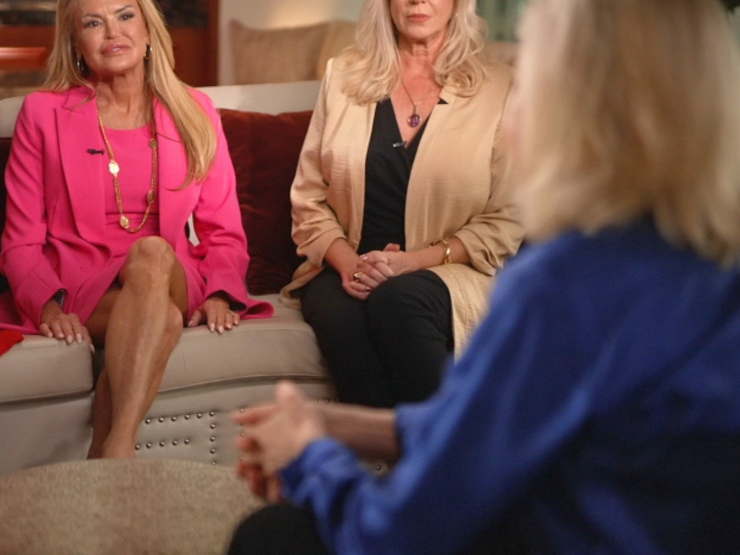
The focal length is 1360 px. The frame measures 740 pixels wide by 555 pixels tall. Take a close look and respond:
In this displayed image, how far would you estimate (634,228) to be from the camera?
3.88 feet

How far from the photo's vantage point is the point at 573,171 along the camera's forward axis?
1.19m

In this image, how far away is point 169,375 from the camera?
2.77 metres

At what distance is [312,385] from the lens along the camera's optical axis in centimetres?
292

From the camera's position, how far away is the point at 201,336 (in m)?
2.82

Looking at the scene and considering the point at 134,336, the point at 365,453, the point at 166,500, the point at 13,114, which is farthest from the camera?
the point at 13,114

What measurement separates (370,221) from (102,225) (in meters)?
0.59

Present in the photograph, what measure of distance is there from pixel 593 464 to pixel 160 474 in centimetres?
84

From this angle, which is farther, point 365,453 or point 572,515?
point 365,453

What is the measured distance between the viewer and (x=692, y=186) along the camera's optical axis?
1172mm

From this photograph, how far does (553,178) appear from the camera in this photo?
1.20 meters

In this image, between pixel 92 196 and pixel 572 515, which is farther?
pixel 92 196

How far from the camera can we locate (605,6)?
1191mm

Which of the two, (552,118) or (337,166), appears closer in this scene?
(552,118)

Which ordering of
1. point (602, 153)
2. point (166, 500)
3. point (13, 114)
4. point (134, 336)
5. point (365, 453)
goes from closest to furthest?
1. point (602, 153)
2. point (365, 453)
3. point (166, 500)
4. point (134, 336)
5. point (13, 114)

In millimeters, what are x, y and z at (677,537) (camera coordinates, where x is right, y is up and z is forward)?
(259, -221, 1174)

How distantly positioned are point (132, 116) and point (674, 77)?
198 cm

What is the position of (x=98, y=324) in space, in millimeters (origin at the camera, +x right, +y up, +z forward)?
(-563, -98, 2787)

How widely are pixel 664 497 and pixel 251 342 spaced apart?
1.76 m

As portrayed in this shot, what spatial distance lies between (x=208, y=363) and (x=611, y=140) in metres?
1.75

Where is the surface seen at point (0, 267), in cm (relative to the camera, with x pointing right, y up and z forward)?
(-79, 2, 285)

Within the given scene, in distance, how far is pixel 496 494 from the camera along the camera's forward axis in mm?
1179

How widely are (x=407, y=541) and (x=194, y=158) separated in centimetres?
187
